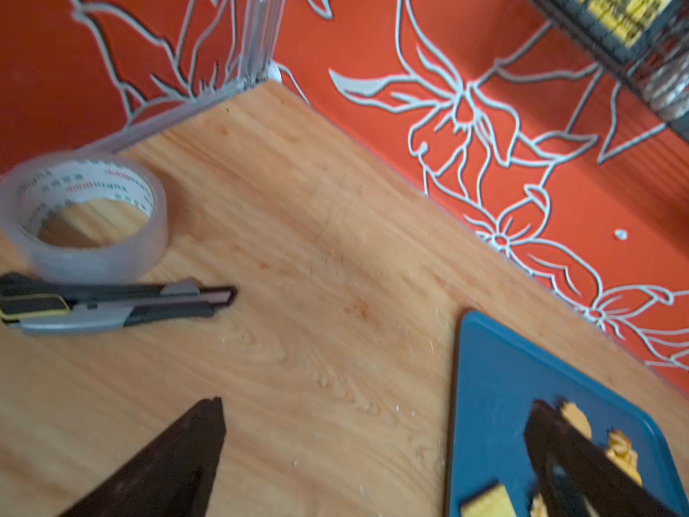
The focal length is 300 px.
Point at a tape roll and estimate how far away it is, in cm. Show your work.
Location: (57, 181)
Endpoints: (81, 152), (81, 282)
Size in pixels = 282 − 152 = 130 px
True size ≈ 9.7 cm
Distance = focal length × true size ÷ size in pixels = 300 × 9.7 ÷ 130 = 22.4 cm
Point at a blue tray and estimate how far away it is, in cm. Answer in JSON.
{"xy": [507, 375], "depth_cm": 37.4}
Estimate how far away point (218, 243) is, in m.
0.295
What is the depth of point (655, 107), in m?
0.249
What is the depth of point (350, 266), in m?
0.357
